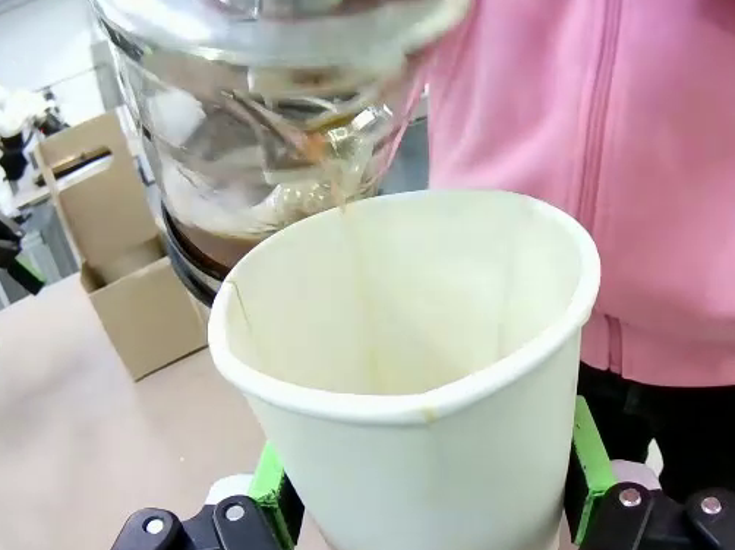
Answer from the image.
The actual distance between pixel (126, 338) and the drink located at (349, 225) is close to 363 mm.
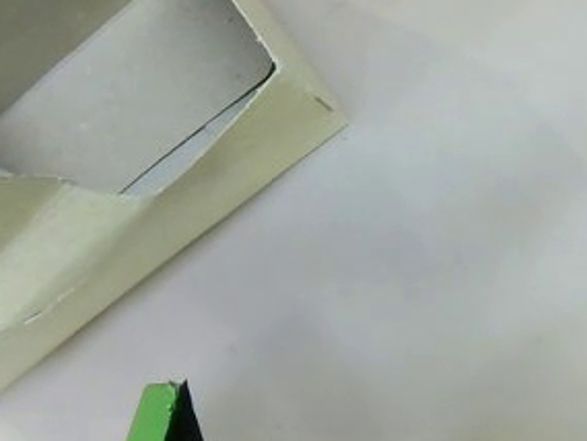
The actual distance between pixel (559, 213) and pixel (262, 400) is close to 116 mm.
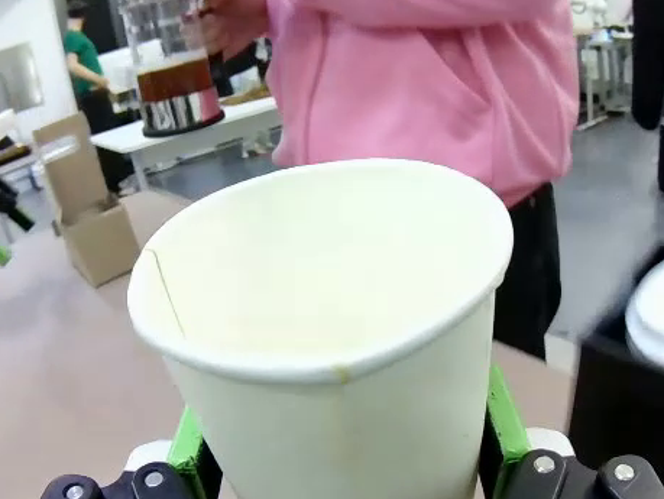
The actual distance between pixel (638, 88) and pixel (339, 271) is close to 2933 mm.
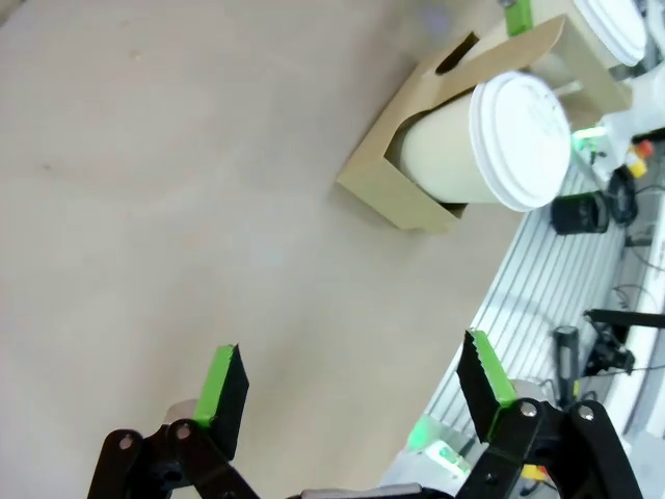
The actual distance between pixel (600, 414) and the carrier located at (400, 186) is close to 224 mm.
